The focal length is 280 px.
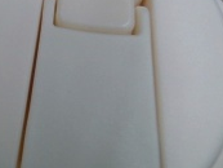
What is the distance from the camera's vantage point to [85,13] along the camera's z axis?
0.06 meters

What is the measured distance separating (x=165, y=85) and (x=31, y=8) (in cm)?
3.3

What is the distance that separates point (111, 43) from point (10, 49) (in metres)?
0.02

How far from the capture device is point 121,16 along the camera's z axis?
0.06m

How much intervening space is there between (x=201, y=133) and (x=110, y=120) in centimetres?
1.7

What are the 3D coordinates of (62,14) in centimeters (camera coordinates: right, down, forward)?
(-1.1, -1.5, 6.0)

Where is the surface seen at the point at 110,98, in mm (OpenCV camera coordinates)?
(0, 3, 55)

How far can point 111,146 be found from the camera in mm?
53

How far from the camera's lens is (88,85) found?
0.180ft

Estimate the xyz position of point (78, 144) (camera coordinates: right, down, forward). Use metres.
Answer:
(-0.006, 0.011, 0.052)

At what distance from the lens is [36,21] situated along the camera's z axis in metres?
0.06

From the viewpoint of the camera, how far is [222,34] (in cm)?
6.8

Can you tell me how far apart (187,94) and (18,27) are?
37 mm

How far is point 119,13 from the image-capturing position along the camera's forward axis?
0.204ft

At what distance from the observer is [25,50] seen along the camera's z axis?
5.6 centimetres

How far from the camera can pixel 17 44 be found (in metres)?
0.06

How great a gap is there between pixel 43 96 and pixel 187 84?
0.094 feet
